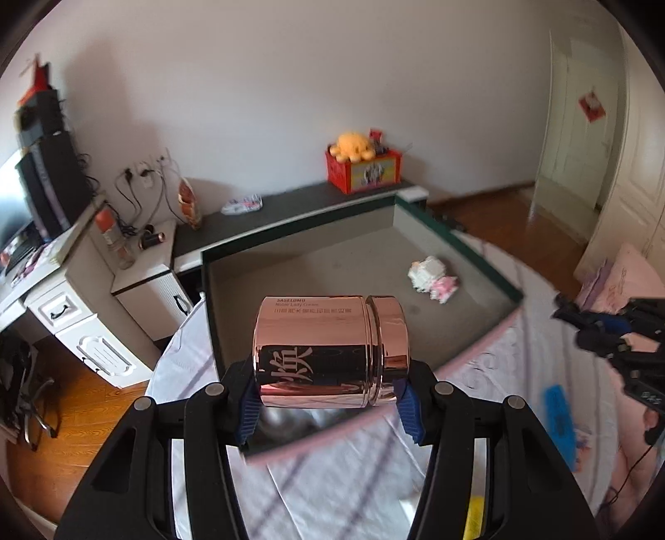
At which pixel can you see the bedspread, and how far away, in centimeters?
[324,470], 16.1 centimeters

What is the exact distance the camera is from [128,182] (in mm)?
837

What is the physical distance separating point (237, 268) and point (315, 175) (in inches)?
42.25

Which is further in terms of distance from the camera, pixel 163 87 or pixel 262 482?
pixel 163 87

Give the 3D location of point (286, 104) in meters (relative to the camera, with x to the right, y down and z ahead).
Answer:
(-0.179, -0.766, 0.966)

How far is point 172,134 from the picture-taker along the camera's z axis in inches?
32.79

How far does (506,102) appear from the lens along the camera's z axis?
4.477ft

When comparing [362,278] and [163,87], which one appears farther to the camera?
[163,87]

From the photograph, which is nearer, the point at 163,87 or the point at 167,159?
the point at 163,87

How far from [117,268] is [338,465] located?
1.11 metres

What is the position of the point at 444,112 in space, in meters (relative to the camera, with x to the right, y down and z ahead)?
(0.753, -1.027, 1.275)

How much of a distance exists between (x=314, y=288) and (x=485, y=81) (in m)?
2.04

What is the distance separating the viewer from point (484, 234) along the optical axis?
61.81 inches

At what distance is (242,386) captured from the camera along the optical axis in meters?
0.08

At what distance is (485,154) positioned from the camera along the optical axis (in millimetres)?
1634

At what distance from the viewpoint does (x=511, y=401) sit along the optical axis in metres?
0.06

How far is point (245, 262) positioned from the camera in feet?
1.03

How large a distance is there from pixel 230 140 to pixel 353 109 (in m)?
0.63
